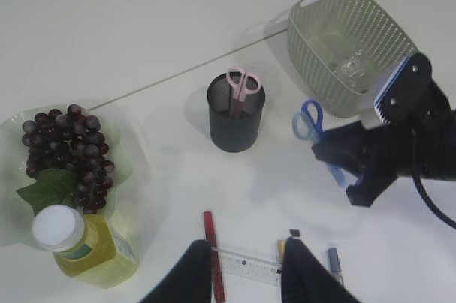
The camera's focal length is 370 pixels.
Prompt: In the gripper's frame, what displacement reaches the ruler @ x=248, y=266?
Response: 0.6cm to the right, 24.7cm down and 33.9cm forward

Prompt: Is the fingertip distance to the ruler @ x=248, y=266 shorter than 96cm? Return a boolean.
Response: true

